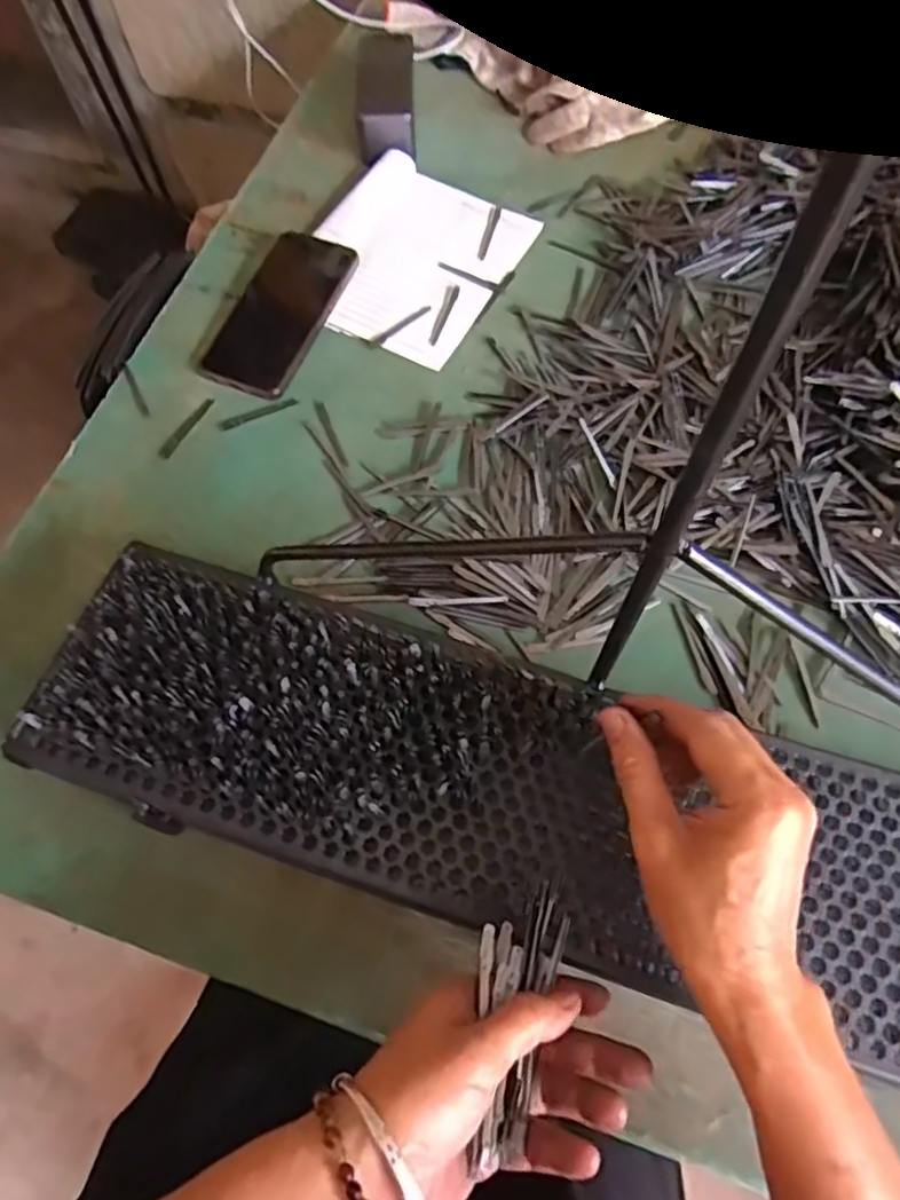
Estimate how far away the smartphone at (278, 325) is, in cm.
60.5
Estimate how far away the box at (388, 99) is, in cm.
69.8
